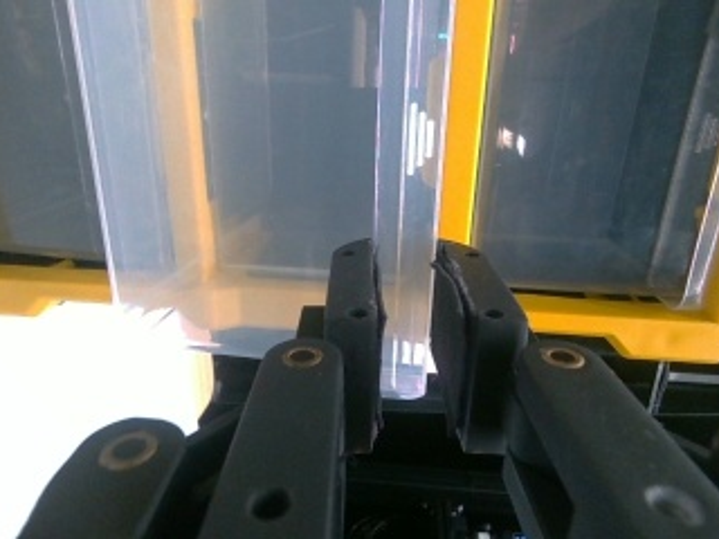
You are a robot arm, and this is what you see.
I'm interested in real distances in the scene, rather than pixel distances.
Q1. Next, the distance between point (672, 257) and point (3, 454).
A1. about 313 millimetres

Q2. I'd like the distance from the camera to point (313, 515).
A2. about 47 millimetres

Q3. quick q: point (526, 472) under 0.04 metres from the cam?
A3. no

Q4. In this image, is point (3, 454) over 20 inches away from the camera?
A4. no

